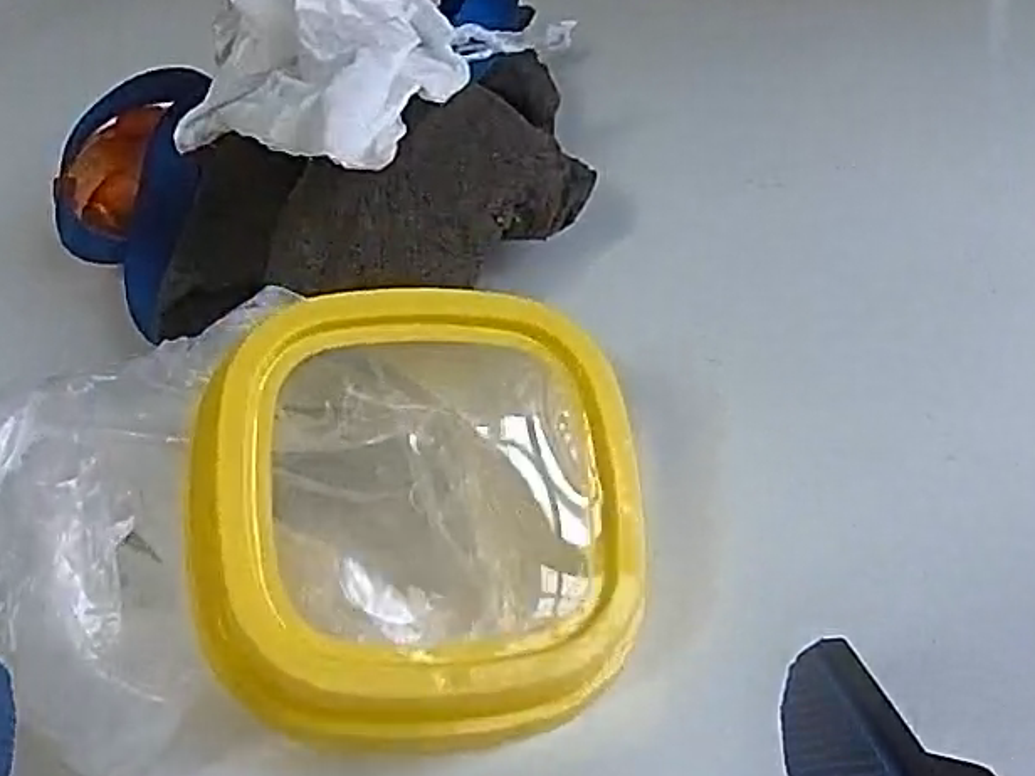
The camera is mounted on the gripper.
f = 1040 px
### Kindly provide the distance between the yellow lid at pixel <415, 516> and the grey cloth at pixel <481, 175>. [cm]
about 7.6 centimetres

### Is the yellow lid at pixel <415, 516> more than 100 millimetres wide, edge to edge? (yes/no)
no

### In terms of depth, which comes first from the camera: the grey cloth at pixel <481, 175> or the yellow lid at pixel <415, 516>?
the yellow lid

